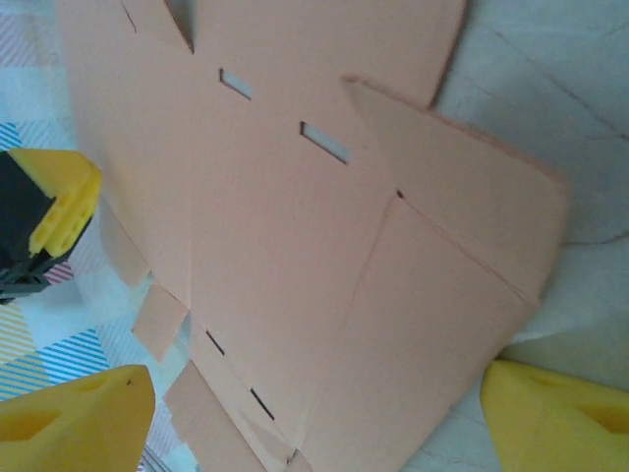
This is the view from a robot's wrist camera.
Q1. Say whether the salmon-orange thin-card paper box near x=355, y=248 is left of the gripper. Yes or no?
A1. no

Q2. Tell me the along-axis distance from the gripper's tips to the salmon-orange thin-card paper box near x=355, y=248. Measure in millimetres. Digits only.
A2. 32

